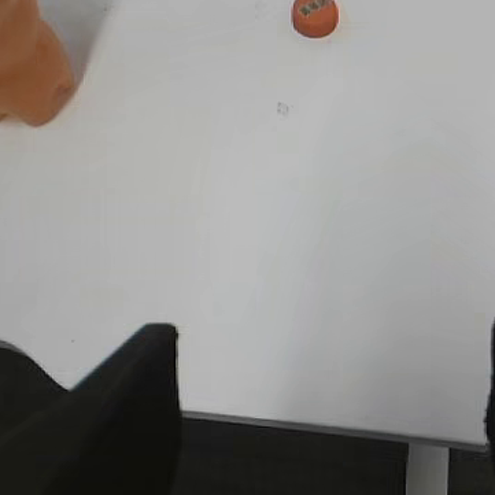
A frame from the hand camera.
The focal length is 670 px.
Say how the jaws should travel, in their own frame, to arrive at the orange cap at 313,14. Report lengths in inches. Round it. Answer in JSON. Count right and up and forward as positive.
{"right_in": 0, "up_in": 1, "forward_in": 14}

